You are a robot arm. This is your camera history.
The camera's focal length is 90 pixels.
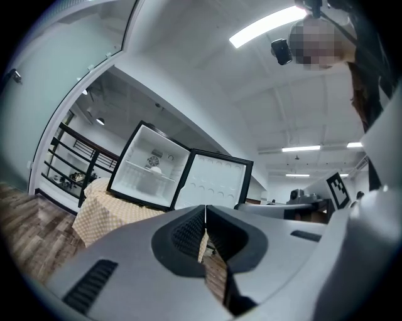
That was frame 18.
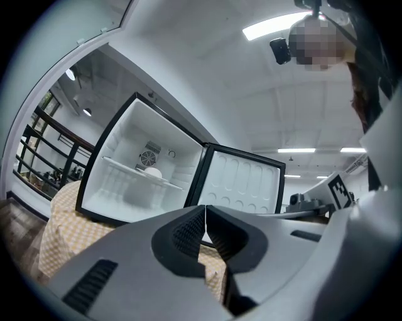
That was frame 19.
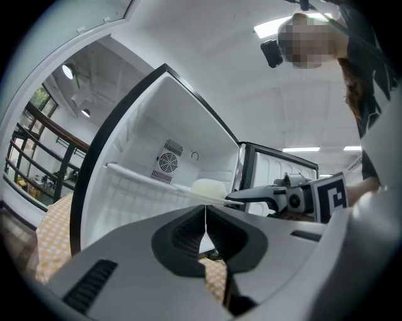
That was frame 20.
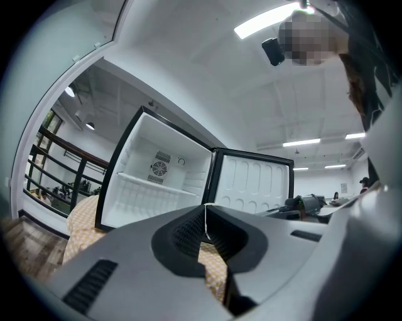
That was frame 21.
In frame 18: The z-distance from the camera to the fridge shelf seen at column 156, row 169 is 59.8 centimetres.
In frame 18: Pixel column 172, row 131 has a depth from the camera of 345.3 centimetres.
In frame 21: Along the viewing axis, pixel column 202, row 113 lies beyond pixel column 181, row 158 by 114.9 centimetres.
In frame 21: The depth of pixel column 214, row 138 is 203.0 centimetres.
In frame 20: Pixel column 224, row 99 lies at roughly 215.4 centimetres from the camera.
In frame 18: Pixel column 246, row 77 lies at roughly 176.7 centimetres from the camera.
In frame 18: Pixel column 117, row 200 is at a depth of 39.0 centimetres.
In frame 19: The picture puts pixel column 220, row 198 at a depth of 38.3 centimetres.
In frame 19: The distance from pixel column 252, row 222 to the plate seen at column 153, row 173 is 39.8 centimetres.
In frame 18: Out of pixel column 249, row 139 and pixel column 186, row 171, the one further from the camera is pixel column 249, row 139.
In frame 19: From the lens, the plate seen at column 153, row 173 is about 37.5 centimetres away.
